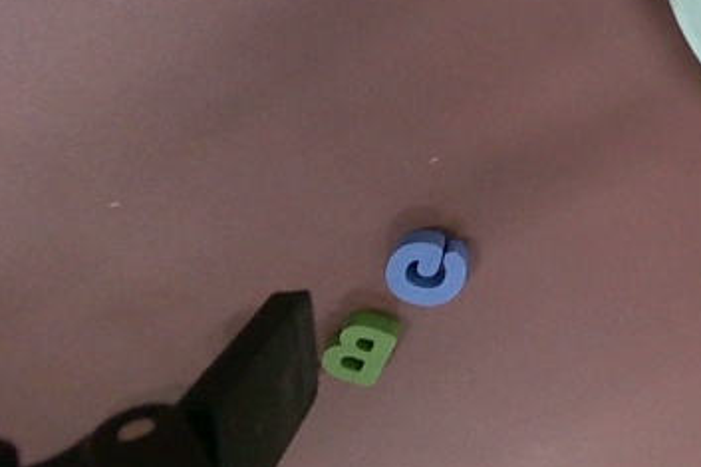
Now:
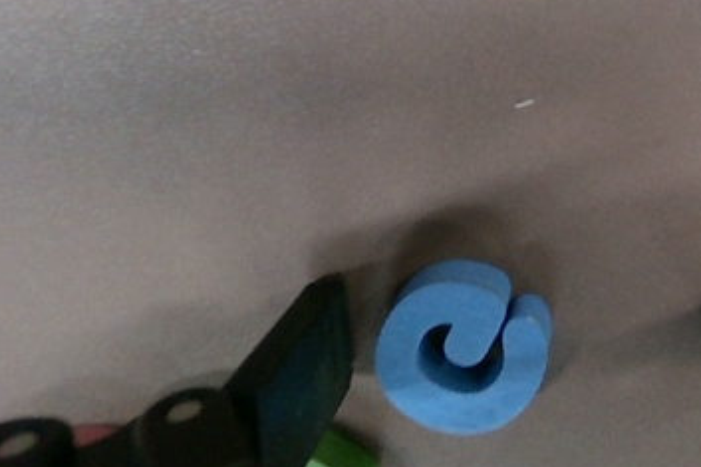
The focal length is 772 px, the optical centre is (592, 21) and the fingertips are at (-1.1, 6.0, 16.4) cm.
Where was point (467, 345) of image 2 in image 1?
[427, 268]
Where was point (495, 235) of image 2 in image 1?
[432, 215]
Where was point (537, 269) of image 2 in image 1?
[455, 228]
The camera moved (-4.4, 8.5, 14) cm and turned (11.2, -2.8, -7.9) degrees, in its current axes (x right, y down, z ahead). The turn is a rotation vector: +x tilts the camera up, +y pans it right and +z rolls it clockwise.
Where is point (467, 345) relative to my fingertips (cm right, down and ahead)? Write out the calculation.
Match in image 1: (427, 268)
Lens distortion: small
Corrected for the turn = (427, 268) rotated by (-11.2, 2.8, 7.9) degrees = (408, 418)
Disparity in y = 418 - 345 = 73 px
Pixels from centre = 418 - 21 = 397 px
Depth = (focal length * move down - pixels from centre * move ahead) / disparity = (772 * 8.5 - 397 * 14) / 73 = (6562 - 5558) / 73 = 1004 / 73 = 13.8 cm
Right of the camera = (x - centre x) * depth / focal length = (467 - 592) * 13.8 / 772 = -2.2 cm
Down from the camera = (y - centre y) * depth / focal length = (345 - 21) * 13.8 / 772 = 5.8 cm
Offset = (right, down, depth) - fingertips = (-2.2, 5.8, 13.8) - (-1.1, 6.0, 16.4) = (-1.1, -0.2, -2.6) cm
If I closed now, would that point be between the fingertips? maybe
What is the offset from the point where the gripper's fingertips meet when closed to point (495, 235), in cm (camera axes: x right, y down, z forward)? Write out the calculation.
Match in image 1: (432, 215)
Lens distortion: small
Corrected for the turn = (432, 215) rotated by (-11.2, 2.8, 7.9) degrees = (424, 359)
Disparity in y = 359 - 235 = 124 px
Pixels from centre = 359 - 21 = 338 px
Depth = (focal length * move down - pixels from centre * move ahead) / disparity = (772 * 8.5 - 338 * 14) / 124 = (6562 - 4732) / 124 = 1830 / 124 = 14.8 cm
Right of the camera = (x - centre x) * depth / focal length = (495 - 592) * 14.8 / 772 = -1.9 cm
Down from the camera = (y - centre y) * depth / focal length = (235 - 21) * 14.8 / 772 = 4.1 cm
Offset = (right, down, depth) - fingertips = (-1.9, 4.1, 14.8) - (-1.1, 6.0, 16.4) = (-0.8, -1.9, -1.6) cm
If I closed now, would that point be between the fingertips? no
